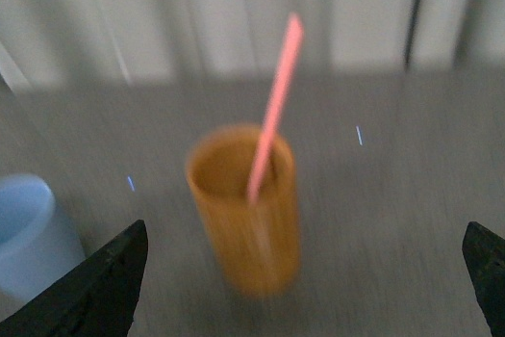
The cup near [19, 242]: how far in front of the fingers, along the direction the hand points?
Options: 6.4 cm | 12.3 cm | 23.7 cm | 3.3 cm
12.3 cm
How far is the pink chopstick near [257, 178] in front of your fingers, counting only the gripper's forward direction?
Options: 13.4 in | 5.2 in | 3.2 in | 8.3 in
5.2 in
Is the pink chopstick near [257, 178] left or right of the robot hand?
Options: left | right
left
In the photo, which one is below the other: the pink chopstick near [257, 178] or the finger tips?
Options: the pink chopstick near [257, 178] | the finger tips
the finger tips
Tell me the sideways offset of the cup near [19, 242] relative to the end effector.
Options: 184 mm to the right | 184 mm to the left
184 mm to the left
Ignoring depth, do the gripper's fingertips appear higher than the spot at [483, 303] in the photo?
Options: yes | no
yes
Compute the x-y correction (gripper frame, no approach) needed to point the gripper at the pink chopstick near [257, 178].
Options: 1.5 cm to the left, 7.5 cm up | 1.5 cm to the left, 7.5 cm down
1.5 cm to the left, 7.5 cm down
